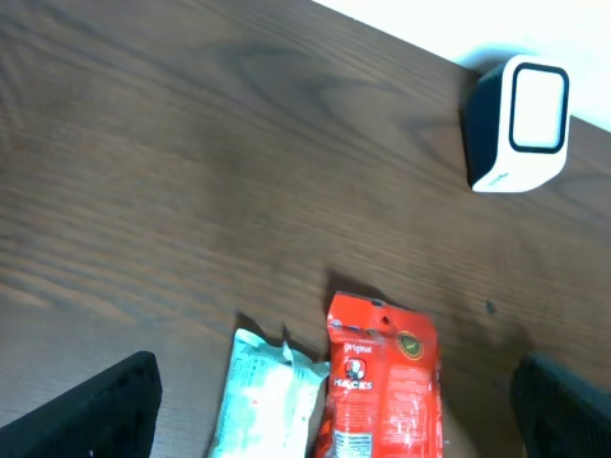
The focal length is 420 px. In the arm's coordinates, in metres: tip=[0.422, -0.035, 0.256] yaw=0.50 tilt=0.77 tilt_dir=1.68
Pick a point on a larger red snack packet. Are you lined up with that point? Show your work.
Larger red snack packet: pixel (382, 424)
Going straight down, the gripper lands at: (216, 343)
Error right in the image ~ 0.132 m
Error up in the image ~ -0.062 m
Image right, in the arm's axes = (cos(yaw), sin(yaw)) = (cos(0.50), sin(0.50)) = (0.878, 0.479)
Image up, in the arm's axes = (-sin(yaw), cos(yaw)) = (-0.479, 0.878)
Move = error right * image right + error up * image up = 0.132 * (0.878, 0.479) + (-0.062) * (-0.479, 0.878) = (0.146, 0.009) m
Target = tip + move = (0.422, -0.035) + (0.146, 0.009) = (0.568, -0.026) m
Distance to move = sqrt(0.146**2 + 0.009**2) = 0.146 m
Lined up (within 0.02 m)? 0.146 >= 0.02, so no
